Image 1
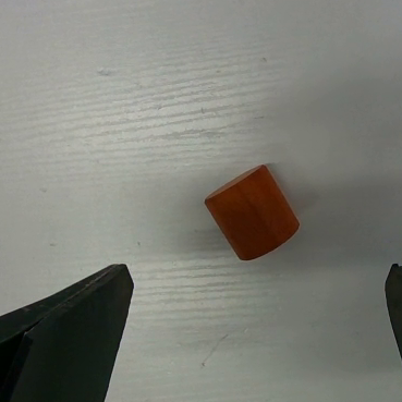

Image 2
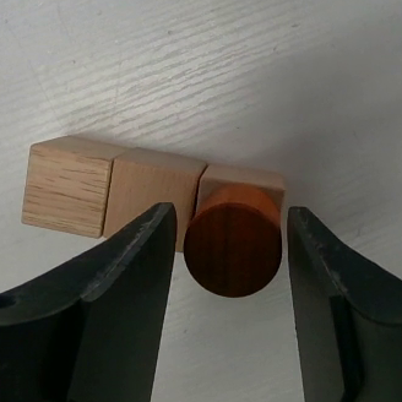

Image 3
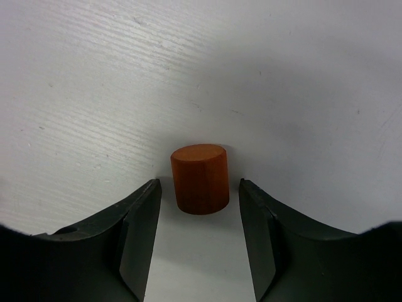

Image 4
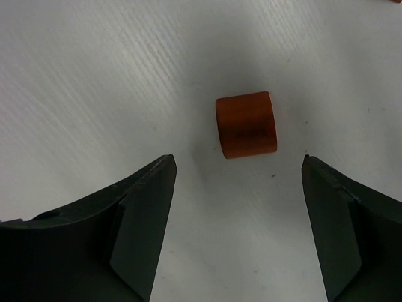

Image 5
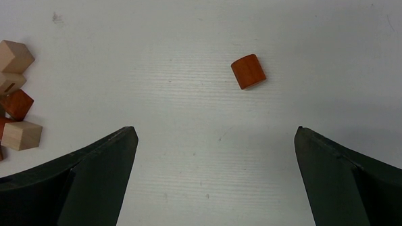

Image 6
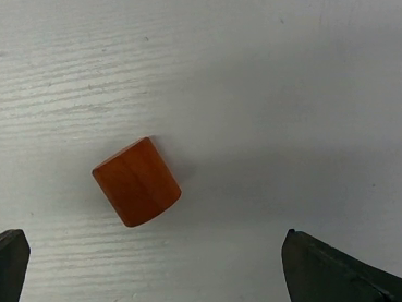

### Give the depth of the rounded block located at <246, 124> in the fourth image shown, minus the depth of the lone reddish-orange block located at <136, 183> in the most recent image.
-2.4 centimetres.

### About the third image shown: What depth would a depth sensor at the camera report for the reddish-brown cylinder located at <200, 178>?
About 12.1 centimetres.

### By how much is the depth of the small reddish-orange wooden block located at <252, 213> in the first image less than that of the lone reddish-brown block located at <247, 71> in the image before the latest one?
10.8 centimetres.

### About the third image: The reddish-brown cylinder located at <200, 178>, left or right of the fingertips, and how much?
Right by 0.1 centimetres.

